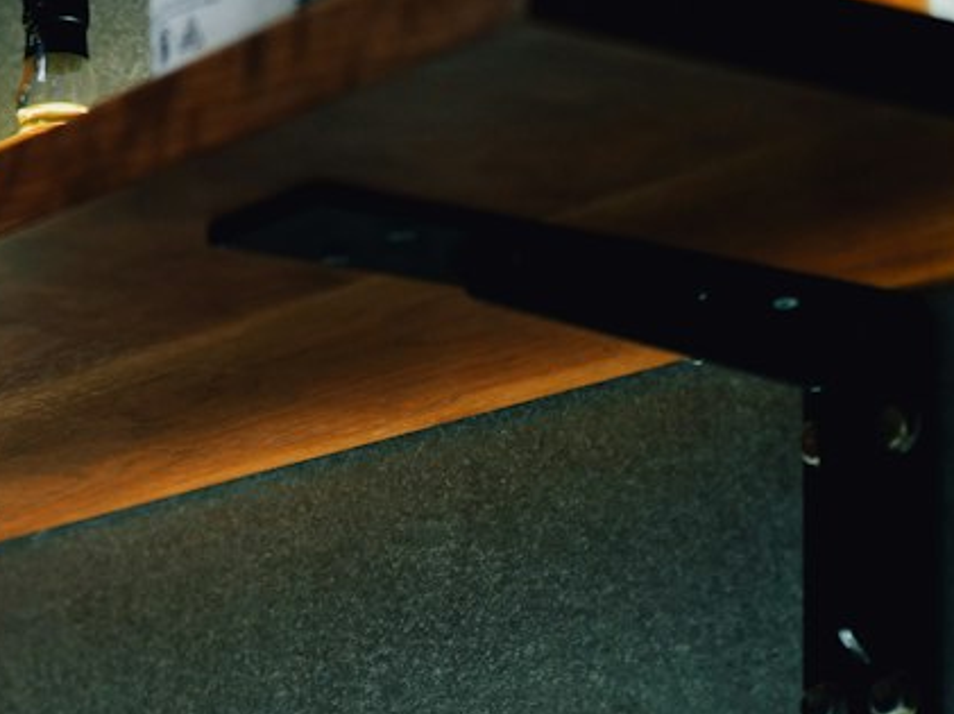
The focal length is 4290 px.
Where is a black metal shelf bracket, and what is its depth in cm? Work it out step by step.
Position in the image: (746, 336)
Endpoints: (304, 187), (934, 576)
Apparent size = sqrt((934 - 304)**2 + (576 - 187)**2) = 740 px
True size ~ 26.5 cm
Distance = focal length * true size / apparent size = 4290 * 26.5 / 740 = 153.6 cm
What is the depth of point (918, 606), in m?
1.528
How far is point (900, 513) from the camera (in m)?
1.538
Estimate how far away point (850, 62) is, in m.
1.315
